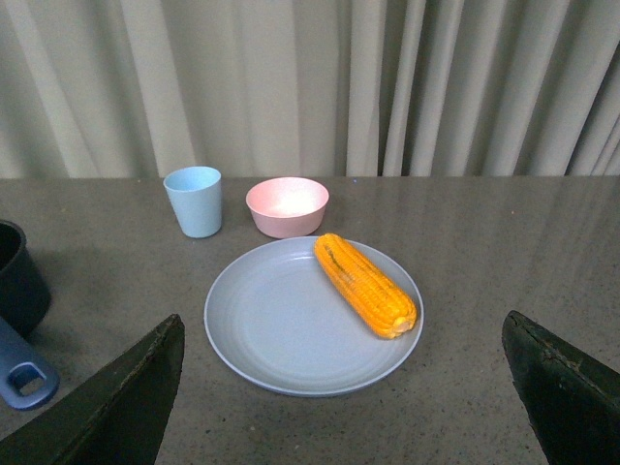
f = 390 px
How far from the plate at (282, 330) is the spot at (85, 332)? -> Around 20.9 centimeters
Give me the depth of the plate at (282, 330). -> Around 40.1 centimeters
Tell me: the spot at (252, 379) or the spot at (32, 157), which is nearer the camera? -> The spot at (252, 379)
